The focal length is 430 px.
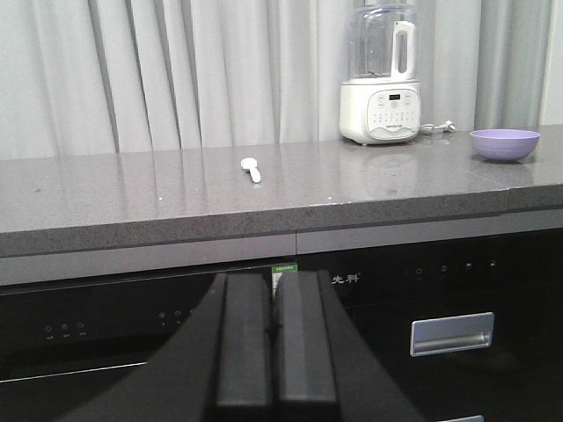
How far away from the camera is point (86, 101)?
1.226 metres

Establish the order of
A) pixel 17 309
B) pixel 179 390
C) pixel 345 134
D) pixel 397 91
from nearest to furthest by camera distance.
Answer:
pixel 179 390 → pixel 17 309 → pixel 397 91 → pixel 345 134

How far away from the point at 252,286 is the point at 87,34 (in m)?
1.269

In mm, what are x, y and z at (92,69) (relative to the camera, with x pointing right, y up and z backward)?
(-494, 340, -1209)

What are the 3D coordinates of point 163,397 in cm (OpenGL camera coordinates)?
(-1.7, -3.2, -6.7)

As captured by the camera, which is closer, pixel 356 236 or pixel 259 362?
pixel 259 362

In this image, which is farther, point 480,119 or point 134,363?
point 480,119

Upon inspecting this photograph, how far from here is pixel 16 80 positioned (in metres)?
1.183

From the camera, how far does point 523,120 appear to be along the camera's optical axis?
4.683 ft

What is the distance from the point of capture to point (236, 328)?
90 mm

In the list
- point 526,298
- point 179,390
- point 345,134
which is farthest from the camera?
point 345,134

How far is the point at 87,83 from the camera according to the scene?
121.2 cm

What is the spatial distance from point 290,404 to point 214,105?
1.239 m

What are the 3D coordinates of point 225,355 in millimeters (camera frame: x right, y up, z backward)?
(-9, -31, -83)

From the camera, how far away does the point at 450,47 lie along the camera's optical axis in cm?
133.4

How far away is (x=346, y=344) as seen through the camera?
0.086 meters

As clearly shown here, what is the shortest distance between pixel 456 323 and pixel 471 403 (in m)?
0.189

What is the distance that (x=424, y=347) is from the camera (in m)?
0.823

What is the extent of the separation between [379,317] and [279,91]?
0.752m

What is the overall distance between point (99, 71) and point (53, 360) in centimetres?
81.1

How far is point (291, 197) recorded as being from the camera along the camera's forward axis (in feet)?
2.491

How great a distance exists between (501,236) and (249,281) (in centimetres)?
80.1

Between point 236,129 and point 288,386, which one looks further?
point 236,129
